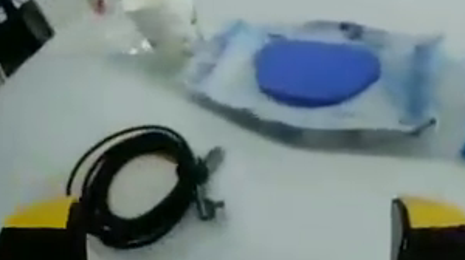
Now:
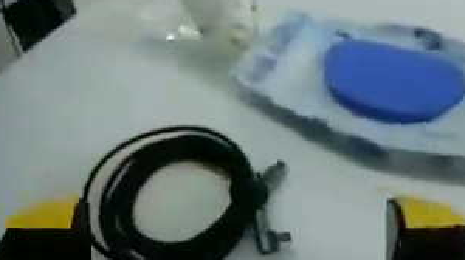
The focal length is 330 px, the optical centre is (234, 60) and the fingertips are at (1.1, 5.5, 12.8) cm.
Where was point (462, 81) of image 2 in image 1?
[377, 65]
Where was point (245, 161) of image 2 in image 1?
[188, 149]
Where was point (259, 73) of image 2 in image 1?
[200, 76]
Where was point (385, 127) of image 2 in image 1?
[303, 112]
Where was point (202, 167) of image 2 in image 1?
[157, 157]
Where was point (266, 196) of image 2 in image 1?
[207, 176]
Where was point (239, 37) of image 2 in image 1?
[185, 47]
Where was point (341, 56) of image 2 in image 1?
[271, 55]
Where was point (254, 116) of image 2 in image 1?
[200, 112]
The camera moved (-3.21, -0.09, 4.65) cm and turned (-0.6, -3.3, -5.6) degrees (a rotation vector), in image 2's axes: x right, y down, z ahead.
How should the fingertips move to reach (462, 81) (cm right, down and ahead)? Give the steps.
In image 1: (377, 65)
Lens distortion: too large to triangulate
Depth ≈ 18.5 cm
Right of the camera ≈ 15.5 cm
Down from the camera ≈ 1.4 cm
From the fingertips = (right, down, depth) − fingertips = (15.5, 1.4, 18.5) − (1.1, 5.5, 12.8) = (14.4, -4.1, 5.7) cm
Between the fingers? no
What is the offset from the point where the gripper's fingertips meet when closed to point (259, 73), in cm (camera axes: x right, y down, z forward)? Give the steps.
In image 1: (200, 76)
Lens distortion: small
Without the rotation = (200, 76) rotated by (0.6, 3.3, 5.6) degrees = (218, 70)
Shift in x = 218 − 259 = -41 px
Pixels from centre = 218 − 234 = -16 px
Depth = (focal length × move right − pixels from centre × move ahead) / shift = (330 × (-3.21) − (-16) × 4.65) / (-41) = (-1059.3 − (-74.4)) / (-41) = -984.9 / (-41) = 24.0 cm
Right of the camera = (x − centre x) × depth / focal length = (259 − 234) × 24.0 / 330 = 1.8 cm
Down from the camera = (y − centre y) × depth / focal length = (73 − 60) × 24.0 / 330 = 0.9 cm
From the fingertips = (right, down, depth) − fingertips = (1.8, 0.9, 24.0) − (1.1, 5.5, 12.8) = (0.7, -4.6, 11.2) cm
Between the fingers? no
